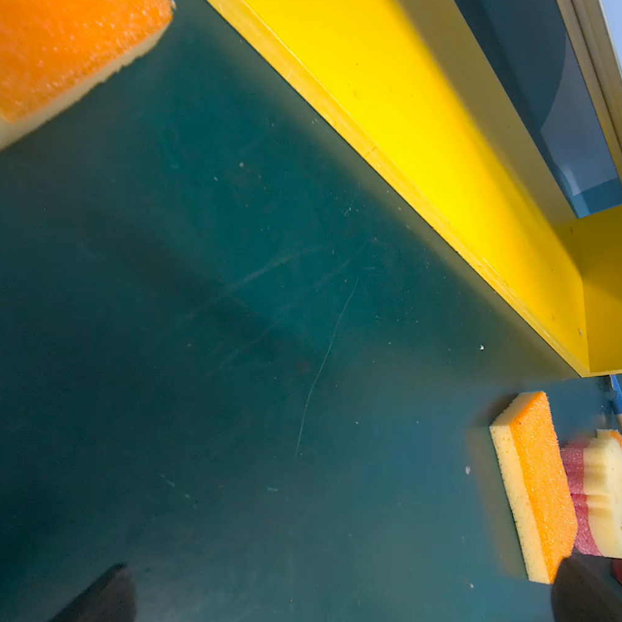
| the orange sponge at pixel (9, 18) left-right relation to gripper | left |
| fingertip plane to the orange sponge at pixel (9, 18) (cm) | 6.2 |
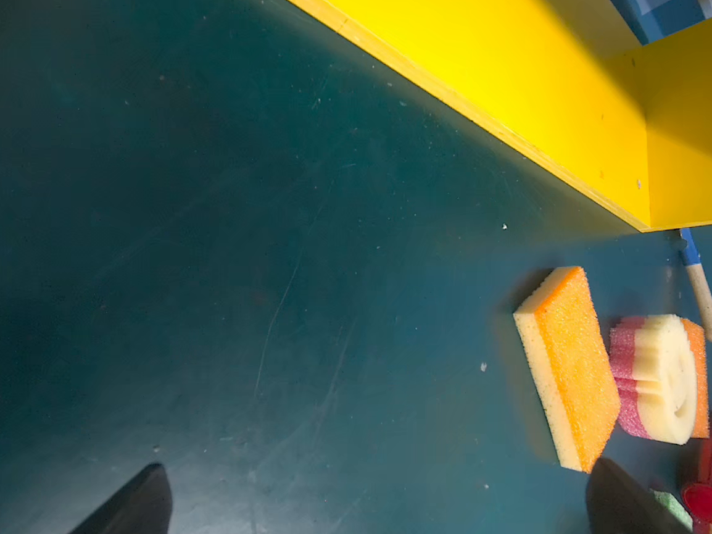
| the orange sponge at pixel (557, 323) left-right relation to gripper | right |
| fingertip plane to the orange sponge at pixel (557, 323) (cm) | 15.8 |
